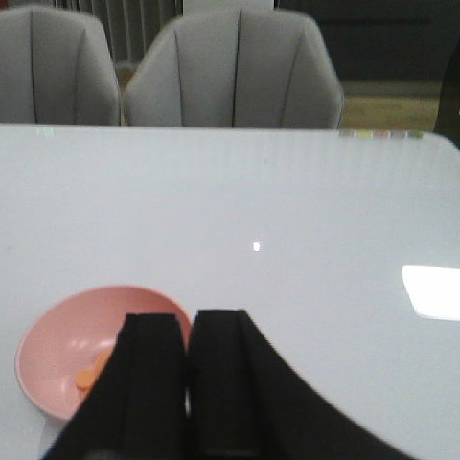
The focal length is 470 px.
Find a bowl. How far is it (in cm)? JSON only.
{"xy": [77, 331], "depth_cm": 41.5}
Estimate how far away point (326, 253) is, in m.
0.548
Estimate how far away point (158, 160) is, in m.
0.770
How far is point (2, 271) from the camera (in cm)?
54.0
